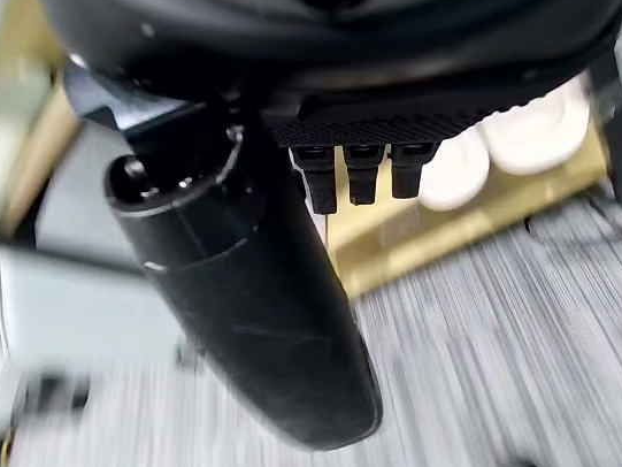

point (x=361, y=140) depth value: 0.074 m
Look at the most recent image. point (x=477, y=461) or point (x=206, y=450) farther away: point (x=206, y=450)
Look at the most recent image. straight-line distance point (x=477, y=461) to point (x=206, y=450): 0.884 m
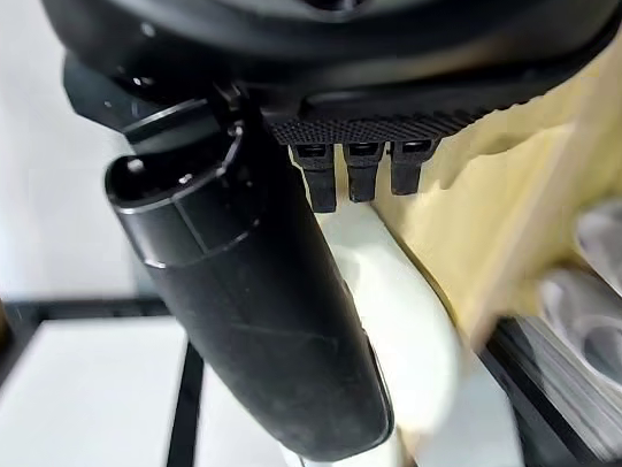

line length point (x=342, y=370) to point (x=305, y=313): 0.019 m
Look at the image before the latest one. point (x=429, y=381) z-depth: 0.738 m
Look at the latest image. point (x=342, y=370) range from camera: 0.077 m
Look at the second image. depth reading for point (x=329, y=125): 0.064 m
